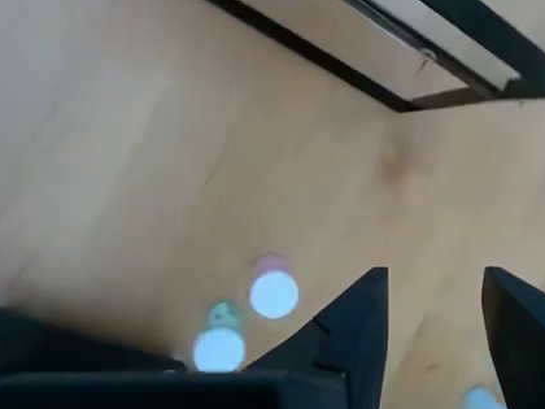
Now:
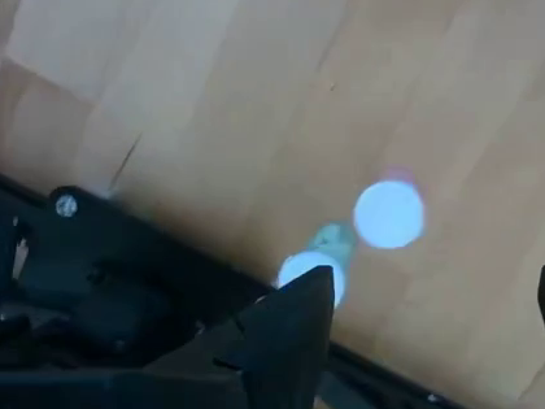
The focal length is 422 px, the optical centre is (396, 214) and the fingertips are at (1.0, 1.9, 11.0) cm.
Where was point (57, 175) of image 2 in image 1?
out of view
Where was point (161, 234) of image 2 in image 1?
[63, 332]
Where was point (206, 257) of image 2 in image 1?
[119, 345]
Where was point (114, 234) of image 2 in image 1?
[18, 339]
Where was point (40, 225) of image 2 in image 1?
out of view
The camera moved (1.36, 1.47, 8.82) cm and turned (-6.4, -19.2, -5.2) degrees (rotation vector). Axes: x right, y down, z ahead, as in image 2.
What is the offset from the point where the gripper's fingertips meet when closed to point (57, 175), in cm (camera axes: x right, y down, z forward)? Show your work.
In image 1: out of view, so can't triangulate
Estimated depth ≈ 22.3 cm
Right of the camera ≈ -18.2 cm
Down from the camera ≈ -2.1 cm
From the fingertips = (right, down, depth) − fingertips = (-18.2, -2.1, 22.3) − (1.0, 1.9, 11.0) = (-19.2, -4.0, 11.3) cm
Between the fingers? no
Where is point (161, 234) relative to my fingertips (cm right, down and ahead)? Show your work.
In image 1: (63, 332)
Lens distortion: small
With the camera's turn undone = (63, 332) rotated by (6.4, 19.2, 5.2) degrees = (249, 248)
Shift in x = 249 − 161 = 88 px
Pixels from centre = 249 − 396 = -147 px
Depth = (focal length × move right − pixels from centre × move ahead) ÷ shift = (422 × 1.36 − (-147) × 8.82) ÷ 88 = (573.92 − (-1296.54)) ÷ 88 = 1870.46 ÷ 88 = 21.3 cm
Right of the camera = (x − centre x) × depth ÷ focal length = (161 − 396) × 21.3 ÷ 422 = -11.9 cm
Down from the camera = (y − centre y) × depth ÷ focal length = (234 − 214) × 21.3 ÷ 422 = 1.0 cm
From the fingertips = (right, down, depth) − fingertips = (-11.9, 1.0, 21.3) − (1.0, 1.9, 11.0) = (-12.9, -0.9, 10.3) cm
Between the fingers? no
